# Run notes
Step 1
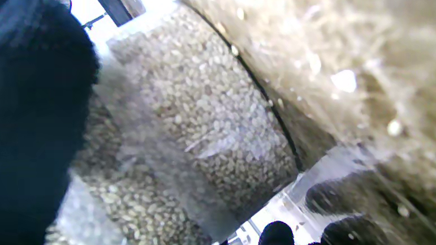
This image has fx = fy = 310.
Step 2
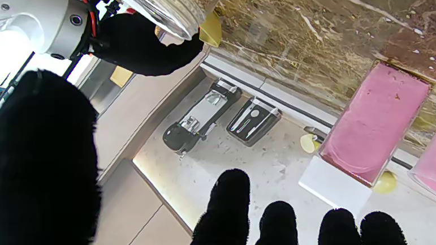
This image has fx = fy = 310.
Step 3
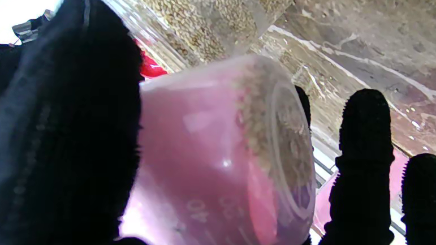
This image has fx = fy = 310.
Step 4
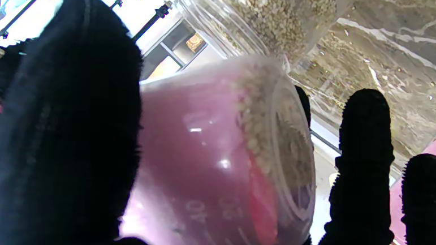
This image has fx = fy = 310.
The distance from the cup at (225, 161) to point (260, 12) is 8cm.
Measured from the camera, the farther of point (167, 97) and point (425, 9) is point (425, 9).
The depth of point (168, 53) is 107cm.
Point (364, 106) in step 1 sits 5cm from the camera.
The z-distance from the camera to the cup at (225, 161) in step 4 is 9cm.
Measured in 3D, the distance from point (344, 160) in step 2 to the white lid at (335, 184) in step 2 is 2cm.
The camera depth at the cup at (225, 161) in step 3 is 8cm.
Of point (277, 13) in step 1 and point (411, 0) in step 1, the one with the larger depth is point (277, 13) in step 1.
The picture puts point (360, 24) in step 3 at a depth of 16cm.
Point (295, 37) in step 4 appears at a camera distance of 15cm.
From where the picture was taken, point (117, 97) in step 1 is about 8cm away.
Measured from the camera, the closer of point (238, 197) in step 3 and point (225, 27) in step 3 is point (238, 197) in step 3.
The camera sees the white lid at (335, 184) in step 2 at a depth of 25cm.
